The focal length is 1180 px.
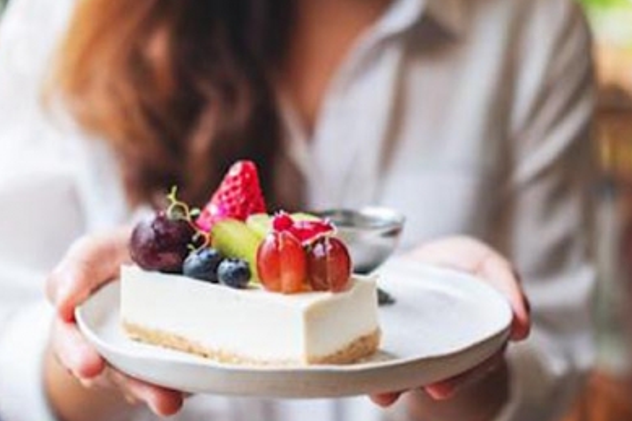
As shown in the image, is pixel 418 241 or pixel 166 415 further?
pixel 418 241

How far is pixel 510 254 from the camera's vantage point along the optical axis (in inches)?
30.6

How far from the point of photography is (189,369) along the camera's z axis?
1.44 ft

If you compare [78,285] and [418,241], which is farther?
[418,241]

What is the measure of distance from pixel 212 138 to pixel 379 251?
0.19m

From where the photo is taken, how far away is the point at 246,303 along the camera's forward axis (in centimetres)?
52

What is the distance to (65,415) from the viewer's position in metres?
0.70

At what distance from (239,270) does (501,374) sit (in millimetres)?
250

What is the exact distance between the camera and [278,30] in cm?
77

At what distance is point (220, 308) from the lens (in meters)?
0.52

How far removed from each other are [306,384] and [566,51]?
442 millimetres

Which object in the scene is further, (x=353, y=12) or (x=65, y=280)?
(x=353, y=12)

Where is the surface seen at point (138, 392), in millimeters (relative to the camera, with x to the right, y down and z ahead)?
(-72, 74, 480)

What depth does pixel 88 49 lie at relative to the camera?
73cm

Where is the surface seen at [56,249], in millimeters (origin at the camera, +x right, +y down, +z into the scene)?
(-155, 23, 703)

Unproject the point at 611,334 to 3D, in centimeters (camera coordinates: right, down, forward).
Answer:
(86, 36, 349)

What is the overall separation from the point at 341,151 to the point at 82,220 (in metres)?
0.17

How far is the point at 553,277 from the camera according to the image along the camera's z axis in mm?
781

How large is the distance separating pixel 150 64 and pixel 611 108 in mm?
3661

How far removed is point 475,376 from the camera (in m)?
0.52

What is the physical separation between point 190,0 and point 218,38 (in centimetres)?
3
